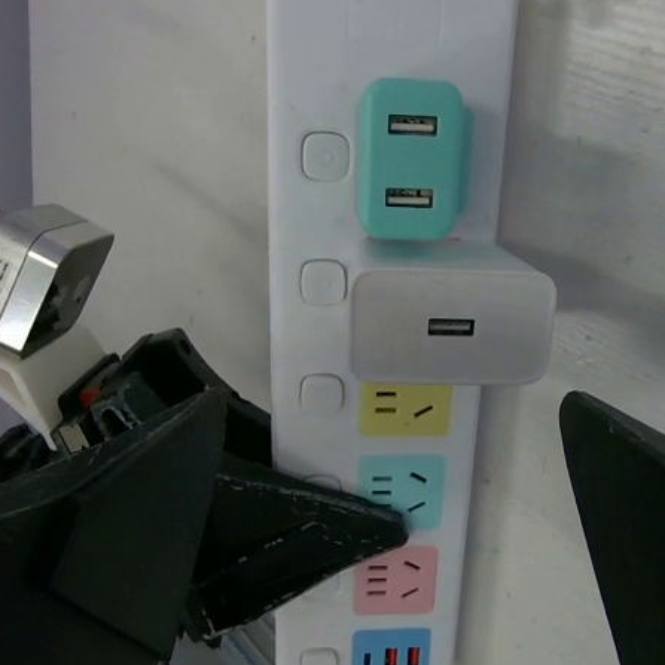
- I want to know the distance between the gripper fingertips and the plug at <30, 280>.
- 12 cm.
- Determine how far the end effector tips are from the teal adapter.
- 7 cm.
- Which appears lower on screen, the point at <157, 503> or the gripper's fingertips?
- The point at <157, 503>.
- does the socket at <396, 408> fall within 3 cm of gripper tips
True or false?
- False.
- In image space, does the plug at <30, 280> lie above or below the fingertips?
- Above.
